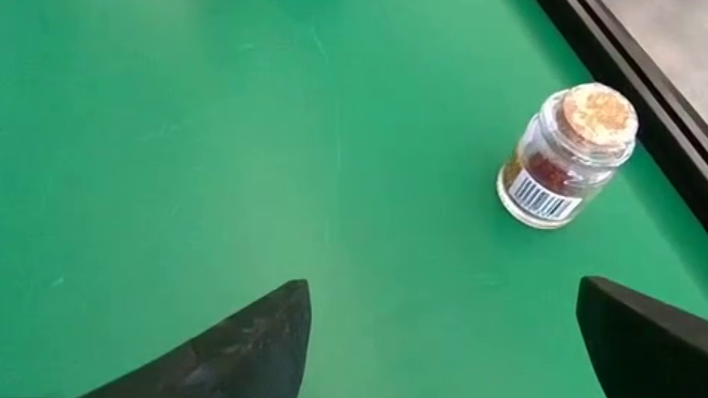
Input: What's the depth to pixel (644, 229) in cm? Roughly is fine. Return JSON.
Output: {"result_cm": 22}
Input: Work out how far pixel (196, 51) is from the camera's viewpoint. In cm, please. Roughly is fine. Return JSON.
Output: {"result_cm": 25}
Input: Estimate how far from the lens pixel (462, 67) is. In cm, please. Roughly is fine. Return JSON.
Output: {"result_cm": 27}
Input: What depth would a depth sensor at the camera report for pixel (508, 107) in cm? Roughly is fine. Return JSON.
Output: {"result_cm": 25}
